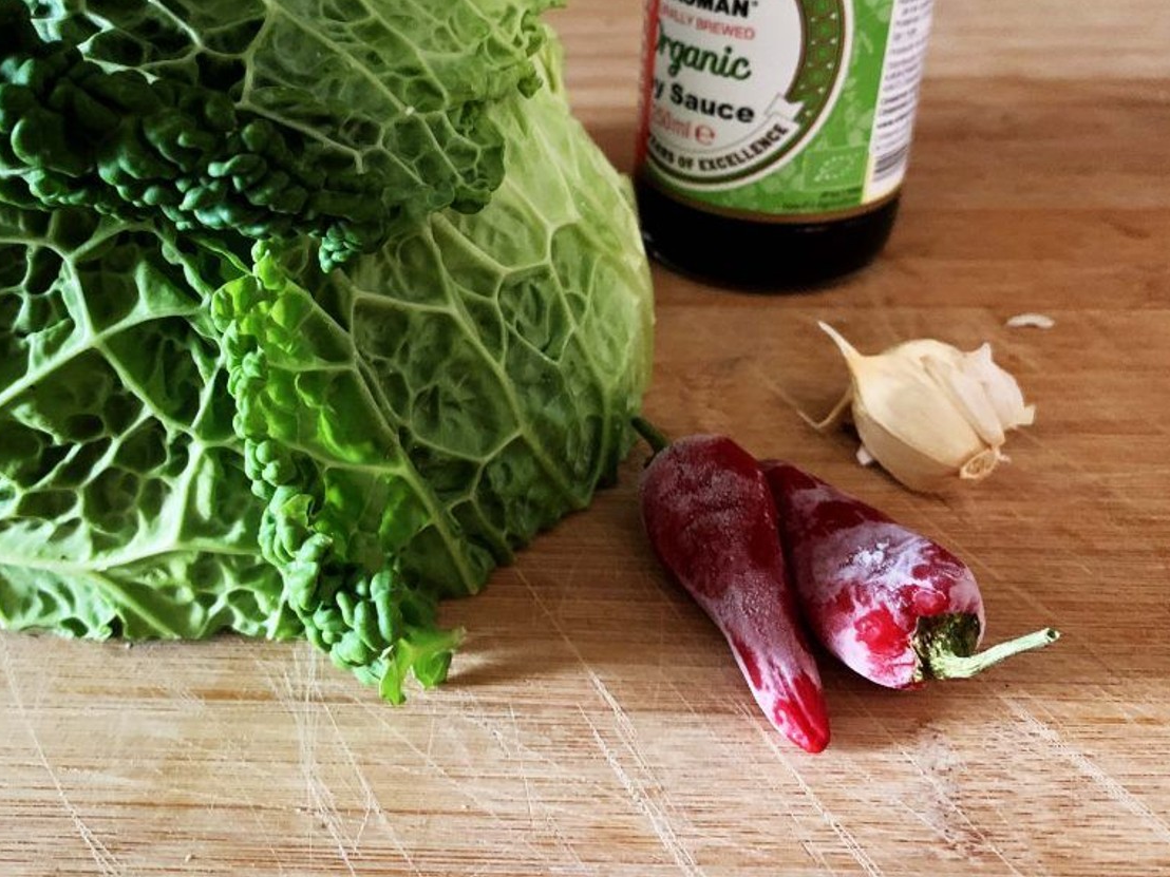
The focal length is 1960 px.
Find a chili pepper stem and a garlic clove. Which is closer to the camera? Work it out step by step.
Chili pepper stem: pixel (961, 643), depth ≈ 32.1 cm
Garlic clove: pixel (931, 408), depth ≈ 36.5 cm
Depths: 32.1 < 36.5
Closer: chili pepper stem
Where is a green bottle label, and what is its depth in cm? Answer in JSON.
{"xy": [787, 22], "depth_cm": 38.9}
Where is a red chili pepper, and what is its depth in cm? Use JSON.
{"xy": [735, 572], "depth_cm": 33.3}
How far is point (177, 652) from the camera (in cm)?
33.7
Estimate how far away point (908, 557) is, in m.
0.327
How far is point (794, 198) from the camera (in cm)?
40.8
